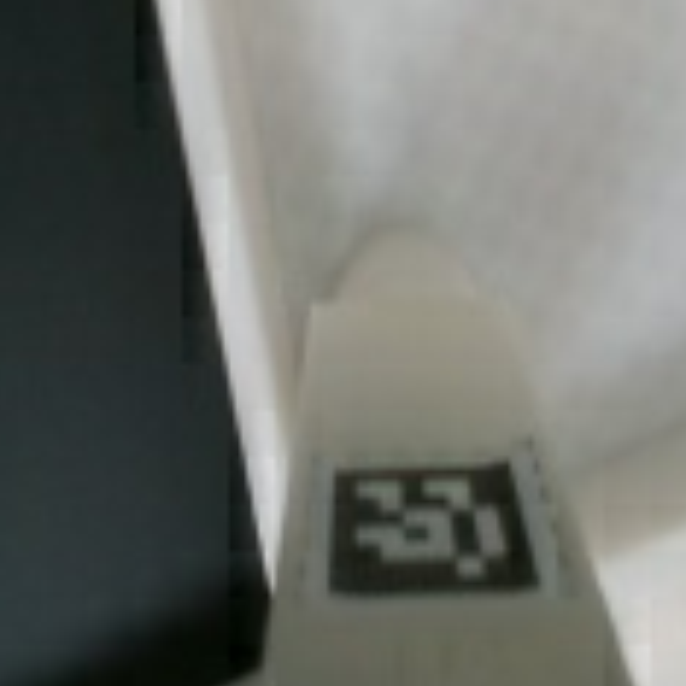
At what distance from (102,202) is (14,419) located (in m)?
0.031

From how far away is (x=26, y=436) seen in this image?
0.599ft

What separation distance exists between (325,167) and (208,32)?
0.031 meters

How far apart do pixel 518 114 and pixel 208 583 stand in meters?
0.079

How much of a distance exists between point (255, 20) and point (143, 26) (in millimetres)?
20

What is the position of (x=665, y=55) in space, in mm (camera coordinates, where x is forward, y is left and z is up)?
(166, -58, 29)

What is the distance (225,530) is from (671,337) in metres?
0.088

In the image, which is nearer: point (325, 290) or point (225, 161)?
point (225, 161)

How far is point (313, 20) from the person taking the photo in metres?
0.168

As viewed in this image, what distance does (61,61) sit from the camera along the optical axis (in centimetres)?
17.2

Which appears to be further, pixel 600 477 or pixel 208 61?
pixel 600 477

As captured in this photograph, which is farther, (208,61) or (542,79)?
(542,79)

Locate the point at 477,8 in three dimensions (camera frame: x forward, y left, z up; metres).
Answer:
(0.166, -0.024, 0.033)

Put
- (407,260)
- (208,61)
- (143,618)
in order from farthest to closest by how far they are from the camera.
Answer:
(143,618)
(407,260)
(208,61)

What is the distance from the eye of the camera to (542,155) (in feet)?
0.555

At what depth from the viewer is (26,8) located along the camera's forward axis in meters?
0.171

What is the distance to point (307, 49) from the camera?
169 millimetres

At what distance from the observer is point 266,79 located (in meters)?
0.170

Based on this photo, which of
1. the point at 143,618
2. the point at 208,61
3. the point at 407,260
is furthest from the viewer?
the point at 143,618

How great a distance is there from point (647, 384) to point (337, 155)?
64 mm

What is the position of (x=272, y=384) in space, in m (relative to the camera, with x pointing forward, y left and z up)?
(0.153, 0.012, -0.004)

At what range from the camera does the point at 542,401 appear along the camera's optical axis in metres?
0.176

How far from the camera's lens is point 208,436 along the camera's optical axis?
18.1cm
